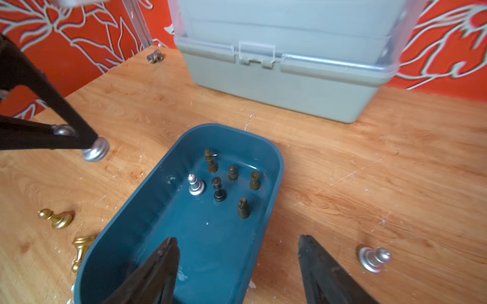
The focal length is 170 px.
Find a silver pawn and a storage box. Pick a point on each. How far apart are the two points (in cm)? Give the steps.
Silver pawn: pixel (196, 185), depth ≈ 27.1 cm
Storage box: pixel (308, 57), depth ≈ 28.1 cm
Difference in the image plane ≈ 26.6 cm
Depth difference = 28.1 - 27.1 = 1.0 cm
Total distance = sqrt(difference in the image plane^2 + depth difference^2) = sqrt(26.6^2 + 1.0^2) = 26.6 cm
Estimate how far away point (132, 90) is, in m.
0.50
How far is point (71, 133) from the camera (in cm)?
14.2
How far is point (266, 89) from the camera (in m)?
0.36
